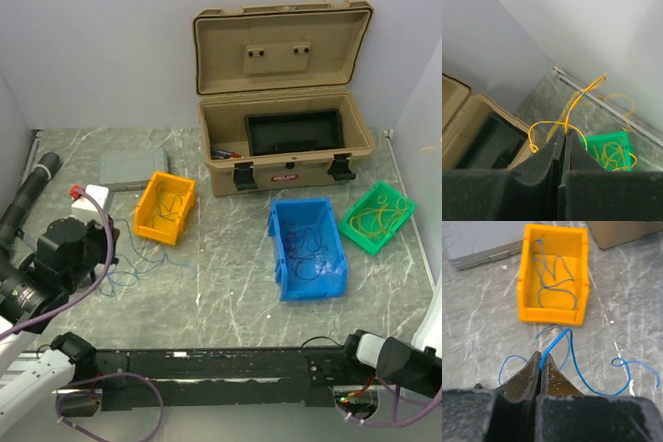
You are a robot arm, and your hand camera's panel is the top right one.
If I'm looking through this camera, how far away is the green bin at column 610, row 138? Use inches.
19.0 in
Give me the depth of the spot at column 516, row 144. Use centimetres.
62.9 cm
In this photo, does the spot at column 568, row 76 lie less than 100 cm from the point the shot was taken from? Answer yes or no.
yes
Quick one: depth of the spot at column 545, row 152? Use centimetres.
9.9 cm
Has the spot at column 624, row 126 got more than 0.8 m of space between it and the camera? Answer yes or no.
no
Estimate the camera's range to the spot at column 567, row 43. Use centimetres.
44.3 cm
